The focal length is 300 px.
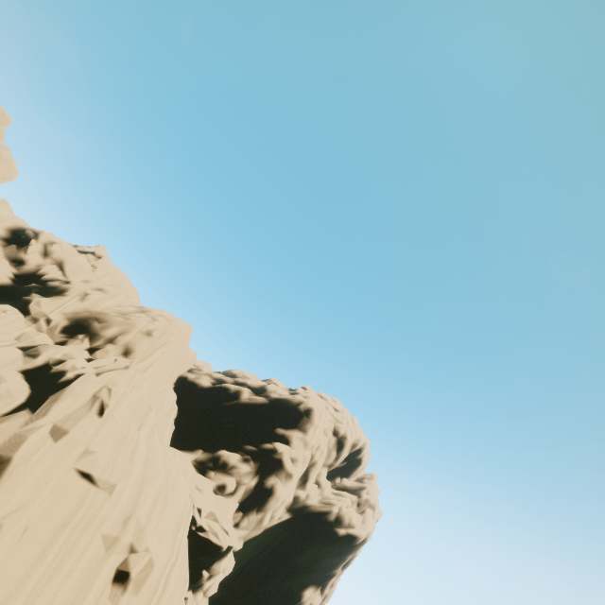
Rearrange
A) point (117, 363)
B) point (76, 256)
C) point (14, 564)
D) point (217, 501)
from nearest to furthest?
point (14, 564) → point (117, 363) → point (217, 501) → point (76, 256)

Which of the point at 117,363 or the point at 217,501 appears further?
the point at 217,501

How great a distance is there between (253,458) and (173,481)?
12254 millimetres

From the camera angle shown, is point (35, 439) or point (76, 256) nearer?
point (35, 439)

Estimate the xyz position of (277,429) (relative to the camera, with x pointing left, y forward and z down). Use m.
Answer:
(2.54, 30.70, 12.90)

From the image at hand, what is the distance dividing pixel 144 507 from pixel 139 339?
39.3 ft

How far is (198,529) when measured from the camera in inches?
773

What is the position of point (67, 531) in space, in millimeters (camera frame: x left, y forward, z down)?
(8591, 11062, 8383)

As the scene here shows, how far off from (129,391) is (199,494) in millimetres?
9633

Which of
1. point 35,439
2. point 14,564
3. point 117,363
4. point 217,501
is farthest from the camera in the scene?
point 217,501

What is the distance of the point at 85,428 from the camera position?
42.8 ft

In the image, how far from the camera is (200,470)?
82.1ft

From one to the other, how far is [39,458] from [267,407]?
882 inches

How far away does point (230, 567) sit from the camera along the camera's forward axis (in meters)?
24.1

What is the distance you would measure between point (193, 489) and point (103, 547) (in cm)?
992

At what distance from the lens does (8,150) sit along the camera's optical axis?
36.2m

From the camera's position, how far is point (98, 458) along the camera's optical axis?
12688 mm

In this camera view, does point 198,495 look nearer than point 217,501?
Yes

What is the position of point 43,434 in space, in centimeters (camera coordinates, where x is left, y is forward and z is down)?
(1019, 1192, 520)

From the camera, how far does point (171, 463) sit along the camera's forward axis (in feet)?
59.5

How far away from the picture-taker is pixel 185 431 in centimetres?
2791

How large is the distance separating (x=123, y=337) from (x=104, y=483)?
11.5 m

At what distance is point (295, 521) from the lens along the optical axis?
104ft
